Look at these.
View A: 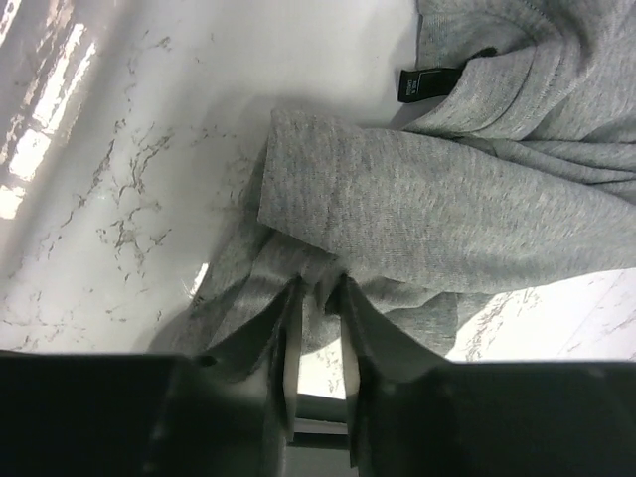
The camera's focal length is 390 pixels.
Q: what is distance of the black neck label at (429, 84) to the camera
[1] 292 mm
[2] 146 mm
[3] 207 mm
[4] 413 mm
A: [2] 146 mm
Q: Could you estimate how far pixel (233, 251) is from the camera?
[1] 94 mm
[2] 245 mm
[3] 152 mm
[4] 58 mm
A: [3] 152 mm
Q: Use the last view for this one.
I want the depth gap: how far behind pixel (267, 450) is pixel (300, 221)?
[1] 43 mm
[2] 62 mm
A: [2] 62 mm
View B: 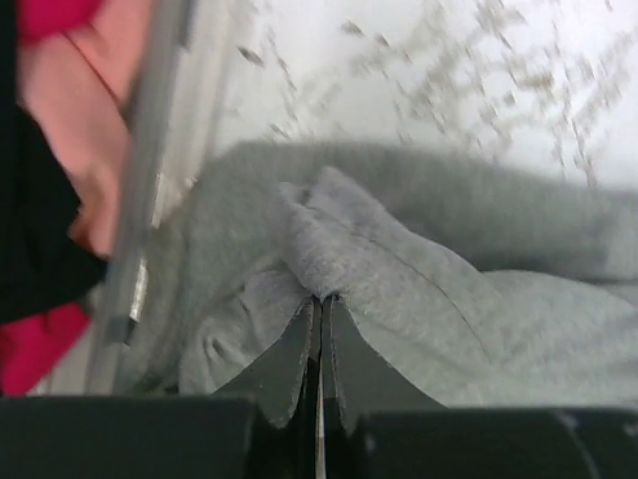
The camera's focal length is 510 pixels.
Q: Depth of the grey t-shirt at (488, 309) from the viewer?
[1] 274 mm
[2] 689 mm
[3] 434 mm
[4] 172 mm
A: [1] 274 mm
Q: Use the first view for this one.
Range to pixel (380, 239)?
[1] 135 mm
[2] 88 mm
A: [1] 135 mm
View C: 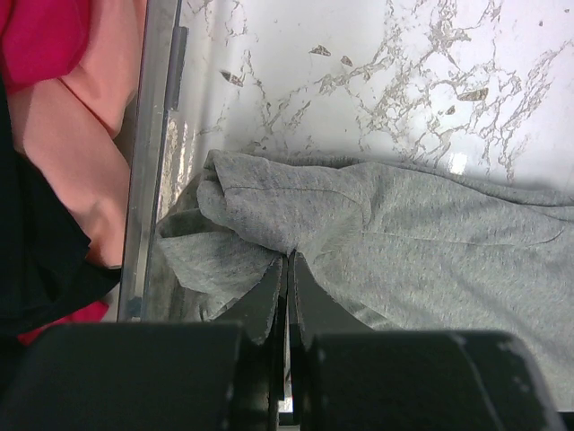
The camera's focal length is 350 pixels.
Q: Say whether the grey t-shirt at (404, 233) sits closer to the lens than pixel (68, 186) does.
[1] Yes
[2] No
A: [2] No
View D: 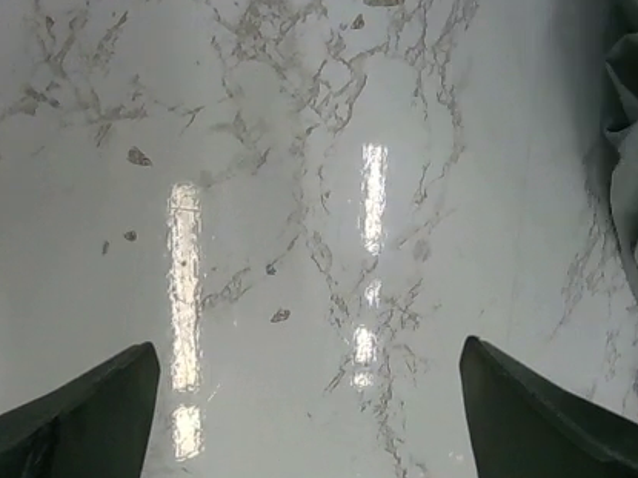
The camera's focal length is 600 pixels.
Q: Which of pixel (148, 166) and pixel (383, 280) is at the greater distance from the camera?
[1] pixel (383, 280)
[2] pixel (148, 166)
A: [1] pixel (383, 280)
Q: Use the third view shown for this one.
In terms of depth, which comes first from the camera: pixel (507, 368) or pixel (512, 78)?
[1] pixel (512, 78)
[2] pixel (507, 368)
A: [2] pixel (507, 368)
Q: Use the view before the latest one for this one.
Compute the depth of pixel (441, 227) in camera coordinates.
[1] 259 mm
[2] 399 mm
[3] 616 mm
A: [1] 259 mm
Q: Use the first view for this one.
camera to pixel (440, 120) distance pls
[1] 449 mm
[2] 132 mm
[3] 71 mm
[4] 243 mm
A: [2] 132 mm
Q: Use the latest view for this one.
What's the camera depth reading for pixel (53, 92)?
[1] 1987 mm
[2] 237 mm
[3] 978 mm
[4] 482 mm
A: [2] 237 mm
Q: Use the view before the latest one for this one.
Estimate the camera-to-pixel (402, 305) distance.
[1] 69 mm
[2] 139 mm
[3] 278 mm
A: [3] 278 mm
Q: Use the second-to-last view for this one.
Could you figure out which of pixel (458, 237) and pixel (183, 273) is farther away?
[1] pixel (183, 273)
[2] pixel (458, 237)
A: [2] pixel (458, 237)
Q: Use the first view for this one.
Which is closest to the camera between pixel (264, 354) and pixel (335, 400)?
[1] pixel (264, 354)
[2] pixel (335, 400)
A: [1] pixel (264, 354)
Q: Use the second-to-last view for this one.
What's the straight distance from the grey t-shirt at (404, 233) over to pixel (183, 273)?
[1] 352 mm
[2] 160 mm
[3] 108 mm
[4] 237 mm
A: [2] 160 mm
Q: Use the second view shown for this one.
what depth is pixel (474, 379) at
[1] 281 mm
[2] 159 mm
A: [1] 281 mm
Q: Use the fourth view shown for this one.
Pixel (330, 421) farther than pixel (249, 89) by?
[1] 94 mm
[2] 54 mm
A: [2] 54 mm
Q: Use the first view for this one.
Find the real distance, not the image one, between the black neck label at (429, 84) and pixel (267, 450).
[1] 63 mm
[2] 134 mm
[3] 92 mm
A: [2] 134 mm
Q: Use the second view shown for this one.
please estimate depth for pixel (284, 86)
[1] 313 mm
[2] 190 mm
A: [1] 313 mm
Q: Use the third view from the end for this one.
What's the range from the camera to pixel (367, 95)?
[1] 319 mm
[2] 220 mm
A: [1] 319 mm
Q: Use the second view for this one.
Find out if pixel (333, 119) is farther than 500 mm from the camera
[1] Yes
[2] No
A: [2] No
